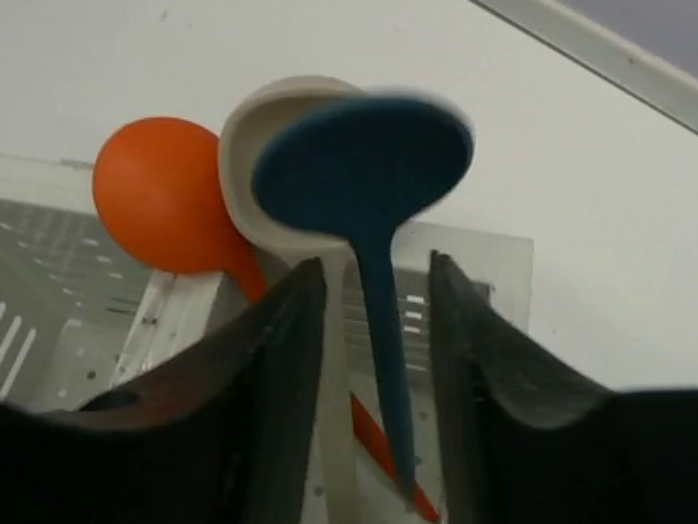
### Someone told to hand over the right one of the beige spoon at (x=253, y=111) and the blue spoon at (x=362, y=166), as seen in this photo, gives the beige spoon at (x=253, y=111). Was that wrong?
Yes.

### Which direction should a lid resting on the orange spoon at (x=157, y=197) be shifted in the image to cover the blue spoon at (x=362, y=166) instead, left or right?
Right.

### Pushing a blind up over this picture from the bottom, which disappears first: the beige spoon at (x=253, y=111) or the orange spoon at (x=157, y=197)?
The orange spoon.

